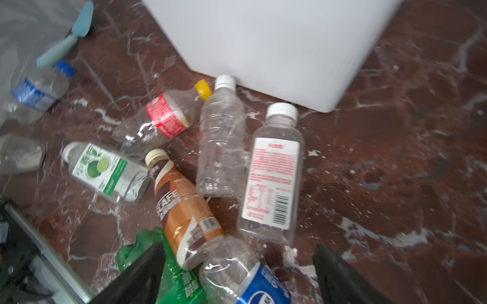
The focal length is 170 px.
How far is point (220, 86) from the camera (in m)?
0.247
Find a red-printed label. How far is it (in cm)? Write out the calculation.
Pixel: (161, 114)
Edge pixels: (155, 125), (173, 111)
Size in the image = sqrt((173 - 155)^2 + (125 - 111)^2) = 23 px
Physical size: about 3.2 cm
Depth = focal length * physical size / size in the image = 170 * 3.2 / 23 = 23.7 cm
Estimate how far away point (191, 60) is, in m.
0.293
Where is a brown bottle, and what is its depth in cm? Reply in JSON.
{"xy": [191, 227], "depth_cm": 18.7}
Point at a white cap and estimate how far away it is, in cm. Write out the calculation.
Pixel: (281, 108)
Edge pixels: (267, 109), (297, 112)
Size in the image = sqrt((297 - 267)^2 + (112 - 109)^2) = 30 px
Physical size: about 3.9 cm
Depth = focal length * physical size / size in the image = 170 * 3.9 / 30 = 22.1 cm
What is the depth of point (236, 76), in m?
0.271
